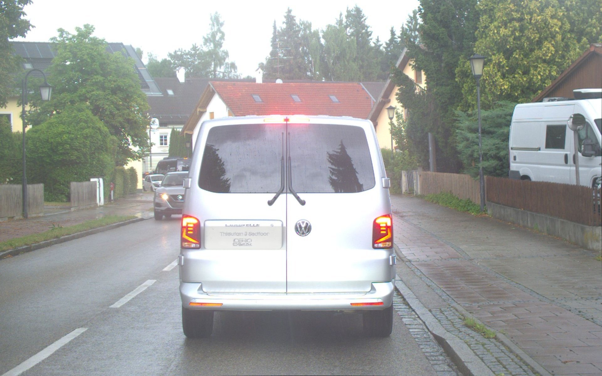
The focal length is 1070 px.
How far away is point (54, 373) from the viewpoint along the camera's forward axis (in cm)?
808

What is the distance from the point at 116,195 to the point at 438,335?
4281 centimetres

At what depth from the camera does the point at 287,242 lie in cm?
860

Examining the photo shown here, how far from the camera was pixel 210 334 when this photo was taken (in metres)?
8.70

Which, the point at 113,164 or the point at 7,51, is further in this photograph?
the point at 113,164

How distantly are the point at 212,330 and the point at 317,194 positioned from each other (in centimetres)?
138

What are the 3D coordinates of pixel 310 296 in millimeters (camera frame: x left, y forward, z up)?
(-94, 8688, -899)

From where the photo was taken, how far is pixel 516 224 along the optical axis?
2485 centimetres

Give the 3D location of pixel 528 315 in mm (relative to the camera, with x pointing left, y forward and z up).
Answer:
(-2275, 10638, -1294)

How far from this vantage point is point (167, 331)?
8.61m

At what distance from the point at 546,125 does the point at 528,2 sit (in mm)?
7885

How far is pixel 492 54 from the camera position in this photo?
1252 inches

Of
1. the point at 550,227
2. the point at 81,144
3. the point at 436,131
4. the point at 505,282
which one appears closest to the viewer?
the point at 505,282

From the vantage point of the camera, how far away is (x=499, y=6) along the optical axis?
33.0 metres

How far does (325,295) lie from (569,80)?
20.3 m

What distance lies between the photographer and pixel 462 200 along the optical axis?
3421 cm

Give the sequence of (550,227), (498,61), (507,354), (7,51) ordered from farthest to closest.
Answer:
(498,61)
(7,51)
(550,227)
(507,354)

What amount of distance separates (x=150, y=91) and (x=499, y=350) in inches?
2103

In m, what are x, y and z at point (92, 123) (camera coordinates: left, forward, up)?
(9.35, 48.72, 2.75)

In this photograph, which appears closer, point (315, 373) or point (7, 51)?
point (315, 373)

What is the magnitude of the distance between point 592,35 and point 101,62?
30.1m

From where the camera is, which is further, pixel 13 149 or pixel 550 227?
pixel 13 149

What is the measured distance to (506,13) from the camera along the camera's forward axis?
32.2m
